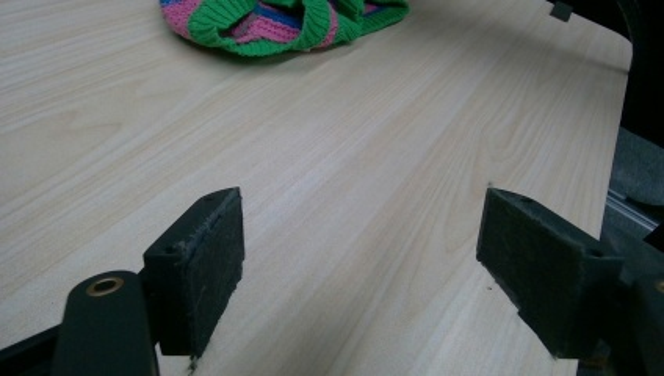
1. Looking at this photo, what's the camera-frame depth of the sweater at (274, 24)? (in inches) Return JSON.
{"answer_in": 9}
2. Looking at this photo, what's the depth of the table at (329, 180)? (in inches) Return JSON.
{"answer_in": 7}
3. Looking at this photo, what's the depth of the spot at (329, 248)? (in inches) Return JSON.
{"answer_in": 6}
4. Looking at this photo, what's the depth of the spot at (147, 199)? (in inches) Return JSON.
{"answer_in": 6}
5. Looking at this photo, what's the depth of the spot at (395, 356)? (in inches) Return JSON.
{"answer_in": 5}
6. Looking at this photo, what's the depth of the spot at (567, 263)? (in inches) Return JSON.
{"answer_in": 3}
